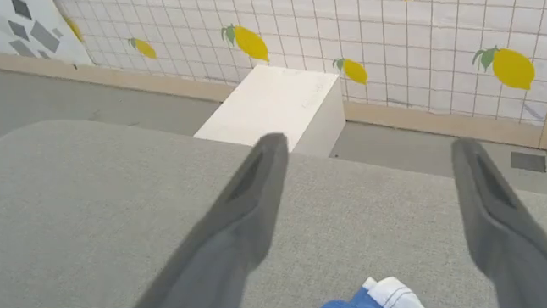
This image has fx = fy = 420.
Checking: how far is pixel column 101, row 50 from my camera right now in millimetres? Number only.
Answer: 1260
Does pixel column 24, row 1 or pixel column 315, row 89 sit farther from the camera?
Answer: pixel column 24, row 1
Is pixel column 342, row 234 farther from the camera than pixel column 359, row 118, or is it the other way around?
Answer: pixel column 359, row 118
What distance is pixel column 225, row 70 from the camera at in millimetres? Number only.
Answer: 1088
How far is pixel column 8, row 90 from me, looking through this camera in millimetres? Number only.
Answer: 1511
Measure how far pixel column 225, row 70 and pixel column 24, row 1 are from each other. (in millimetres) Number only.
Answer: 618
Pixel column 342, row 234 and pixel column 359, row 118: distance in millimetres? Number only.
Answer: 655
